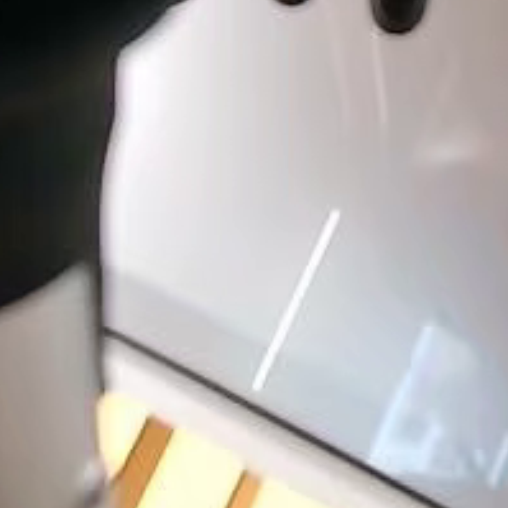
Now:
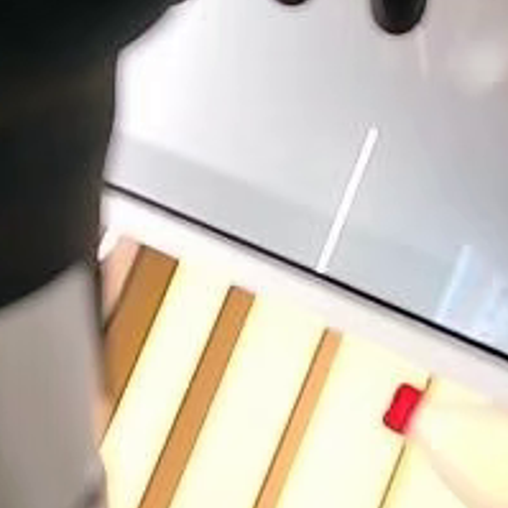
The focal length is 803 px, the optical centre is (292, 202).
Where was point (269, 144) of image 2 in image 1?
[205, 259]
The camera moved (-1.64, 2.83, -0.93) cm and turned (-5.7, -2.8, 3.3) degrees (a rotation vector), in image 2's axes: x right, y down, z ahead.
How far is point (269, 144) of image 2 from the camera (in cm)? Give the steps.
In image 1: (205, 259)
Lens distortion: small
With the camera's turn undone = (205, 259) rotated by (5.7, 2.8, -3.3) degrees = (246, 183)
Shift in y = 183 - 144 = 39 px
Pixels from centre = 183 - 202 = -19 px
Depth = (focal length * move down - pixels from centre * move ahead) / shift = (803 * 2.83 - (-19) * (-0.93)) / 39 = (2272.49 - 17.67) / 39 = 2254.82 / 39 = 57.8 cm
